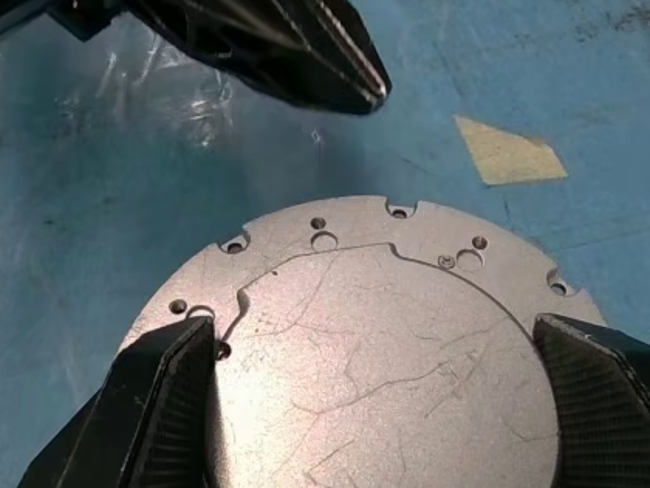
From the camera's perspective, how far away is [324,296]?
10.2 centimetres

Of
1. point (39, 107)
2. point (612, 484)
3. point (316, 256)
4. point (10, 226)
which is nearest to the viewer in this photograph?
point (612, 484)

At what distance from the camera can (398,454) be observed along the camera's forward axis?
8.6 centimetres

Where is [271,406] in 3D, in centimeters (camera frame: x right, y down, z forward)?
(-0.8, 2.4, 9.1)

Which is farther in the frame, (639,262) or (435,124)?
(435,124)

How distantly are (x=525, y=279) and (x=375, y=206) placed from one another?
0.104ft

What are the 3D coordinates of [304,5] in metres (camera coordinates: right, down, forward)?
(-0.004, -0.045, 0.118)

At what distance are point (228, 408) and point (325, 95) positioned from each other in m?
0.067

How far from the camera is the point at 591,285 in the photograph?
0.156 m

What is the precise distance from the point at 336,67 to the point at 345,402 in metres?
0.064

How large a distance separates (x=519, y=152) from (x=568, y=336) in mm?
101

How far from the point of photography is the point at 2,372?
0.143 metres

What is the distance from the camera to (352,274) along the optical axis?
105 millimetres

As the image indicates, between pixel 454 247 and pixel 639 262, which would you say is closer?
pixel 454 247

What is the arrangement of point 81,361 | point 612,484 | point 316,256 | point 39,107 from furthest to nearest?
point 39,107 > point 81,361 > point 316,256 > point 612,484

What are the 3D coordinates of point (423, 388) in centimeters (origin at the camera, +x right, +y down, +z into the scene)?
(1.5, 2.2, 9.2)

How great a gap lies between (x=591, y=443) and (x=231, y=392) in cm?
5.2

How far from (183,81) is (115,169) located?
1.58 inches

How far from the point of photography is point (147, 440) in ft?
0.224

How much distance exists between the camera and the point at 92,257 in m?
0.162

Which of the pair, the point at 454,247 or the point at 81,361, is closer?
the point at 454,247

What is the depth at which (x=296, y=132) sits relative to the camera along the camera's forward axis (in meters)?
0.187

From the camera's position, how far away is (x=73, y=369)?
14.4 cm
